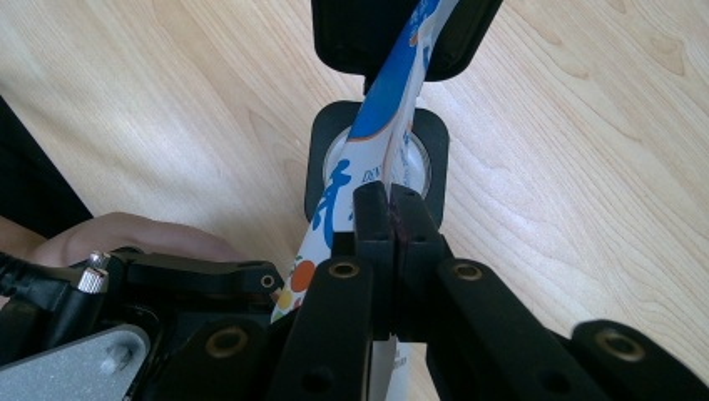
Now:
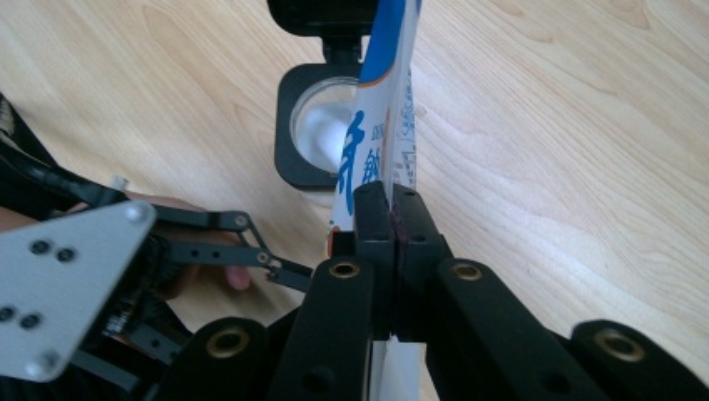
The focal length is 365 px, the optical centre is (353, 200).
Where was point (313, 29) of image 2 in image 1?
[359, 66]
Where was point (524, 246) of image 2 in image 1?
[531, 286]
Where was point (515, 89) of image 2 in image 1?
[544, 125]
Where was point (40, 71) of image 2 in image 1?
[25, 46]
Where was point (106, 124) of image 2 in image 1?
[103, 117]
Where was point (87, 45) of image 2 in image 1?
[81, 22]
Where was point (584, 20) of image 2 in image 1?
[622, 59]
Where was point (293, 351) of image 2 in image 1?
on the gripper
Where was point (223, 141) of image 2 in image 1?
[234, 150]
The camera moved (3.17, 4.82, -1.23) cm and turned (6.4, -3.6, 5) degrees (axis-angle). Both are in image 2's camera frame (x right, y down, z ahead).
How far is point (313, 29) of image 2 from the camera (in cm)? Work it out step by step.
Match in image 1: (359, 66)
Lens distortion: small
Corrected for the turn = (359, 66) rotated by (-6.4, 3.6, -5) degrees = (372, 109)
Shift in y = 109 - 29 = 80 px
Pixels from centre = 109 - 200 = -91 px
Depth = (focal length * move down - pixels from centre * move ahead) / shift = (365 * 4.82 - (-91) * (-1.23)) / 80 = (1759.3 - 111.93) / 80 = 1647.37 / 80 = 20.6 cm
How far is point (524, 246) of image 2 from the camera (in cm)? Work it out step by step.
Match in image 1: (531, 286)
Lens distortion: small
Corrected for the turn = (531, 286) rotated by (-6.4, 3.6, -5) degrees = (576, 316)
Shift in y = 316 - 246 = 70 px
Pixels from centre = 316 - 200 = 116 px
Depth = (focal length * move down - pixels from centre * move ahead) / shift = (365 * 4.82 - 116 * (-1.23)) / 70 = (1759.3 - (-142.68)) / 70 = 1901.98 / 70 = 27.2 cm
